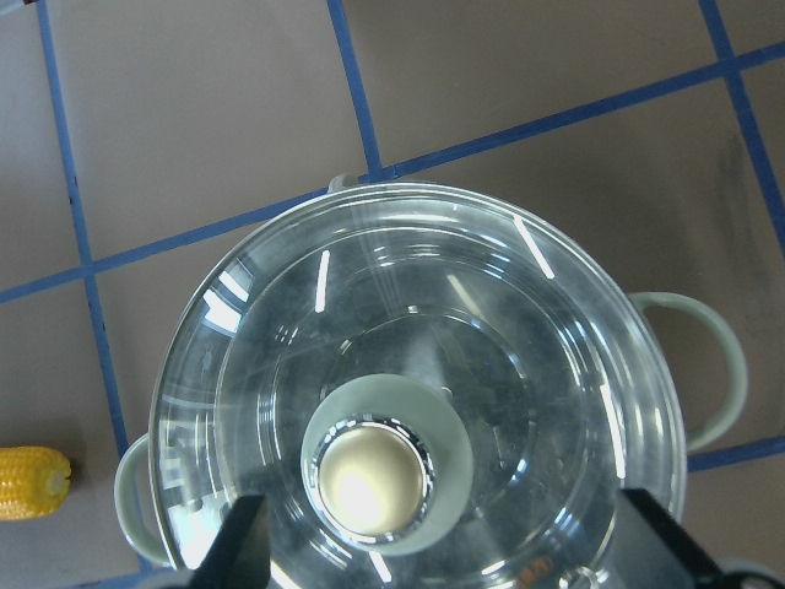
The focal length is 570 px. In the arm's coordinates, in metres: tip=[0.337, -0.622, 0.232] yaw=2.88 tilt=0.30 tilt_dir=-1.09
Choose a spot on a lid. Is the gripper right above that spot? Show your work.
Lid: pixel (394, 459)
Going straight down, the gripper lands at: (461, 464)
Gap right in the image ~ -0.021 m
Gap up in the image ~ 0.006 m
Image right, in the arm's axes = (cos(yaw), sin(yaw)) = (cos(2.88), sin(2.88)) = (-0.966, 0.259)
Image up, in the arm's axes = (-sin(yaw), cos(yaw)) = (-0.259, -0.966)
Move = gap right * image right + gap up * image up = -0.021 * (-0.966, 0.259) + 0.006 * (-0.259, -0.966) = (0.019, -0.011) m
Target = tip + move = (0.337, -0.622) + (0.019, -0.011) = (0.356, -0.633) m
Distance to move = sqrt(0.019**2 + (-0.011)**2) = 0.022 m
Lined up (within 0.02 m)? 0.022 >= 0.02, so no
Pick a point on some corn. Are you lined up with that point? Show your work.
Corn: pixel (33, 471)
Going straight down, the gripper lands at: (461, 464)
Gap right in the image ~ -0.318 m
Gap up in the image ~ -0.032 m
Image right, in the arm's axes = (cos(yaw), sin(yaw)) = (cos(2.88), sin(2.88)) = (-0.966, 0.259)
Image up, in the arm's axes = (-sin(yaw), cos(yaw)) = (-0.259, -0.966)
Move = gap right * image right + gap up * image up = -0.318 * (-0.966, 0.259) + (-0.032) * (-0.259, -0.966) = (0.315, -0.051) m
Target = tip + move = (0.337, -0.622) + (0.315, -0.051) = (0.652, -0.673) m
Distance to move = sqrt(0.315**2 + (-0.051)**2) = 0.319 m
Lined up (within 0.02 m)? 0.319 >= 0.02, so no
